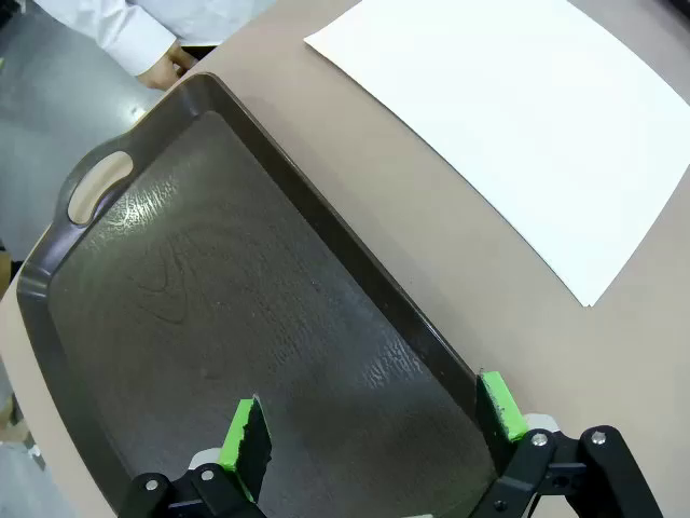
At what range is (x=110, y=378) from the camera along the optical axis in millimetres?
269

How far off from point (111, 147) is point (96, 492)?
0.315m

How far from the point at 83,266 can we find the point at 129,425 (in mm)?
144

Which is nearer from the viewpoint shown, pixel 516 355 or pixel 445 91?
pixel 516 355

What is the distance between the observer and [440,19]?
0.885ft

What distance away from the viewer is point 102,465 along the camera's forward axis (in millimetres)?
244

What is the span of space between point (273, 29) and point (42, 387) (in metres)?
0.404

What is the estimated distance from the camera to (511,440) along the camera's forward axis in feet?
0.300

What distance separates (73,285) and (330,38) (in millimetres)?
308

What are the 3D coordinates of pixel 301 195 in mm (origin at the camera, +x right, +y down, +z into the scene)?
(-28, -45, 262)

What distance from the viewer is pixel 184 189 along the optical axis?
0.282 m

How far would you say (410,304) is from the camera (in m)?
0.221

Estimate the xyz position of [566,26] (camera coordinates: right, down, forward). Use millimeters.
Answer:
(191, -201, 250)

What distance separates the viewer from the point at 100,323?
0.279 metres

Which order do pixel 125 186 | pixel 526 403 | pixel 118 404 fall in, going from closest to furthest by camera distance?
pixel 526 403 → pixel 118 404 → pixel 125 186

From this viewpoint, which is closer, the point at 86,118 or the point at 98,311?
the point at 98,311

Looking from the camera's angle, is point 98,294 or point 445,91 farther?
point 98,294

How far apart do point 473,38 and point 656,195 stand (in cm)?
18.6

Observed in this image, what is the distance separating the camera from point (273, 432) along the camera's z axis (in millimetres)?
239

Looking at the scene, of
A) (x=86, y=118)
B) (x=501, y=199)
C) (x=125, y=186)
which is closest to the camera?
(x=501, y=199)

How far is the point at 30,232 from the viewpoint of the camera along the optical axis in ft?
4.833

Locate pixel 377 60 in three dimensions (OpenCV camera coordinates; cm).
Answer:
(2.7, -15.4, 27.2)

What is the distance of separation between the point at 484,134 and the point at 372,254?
117 millimetres
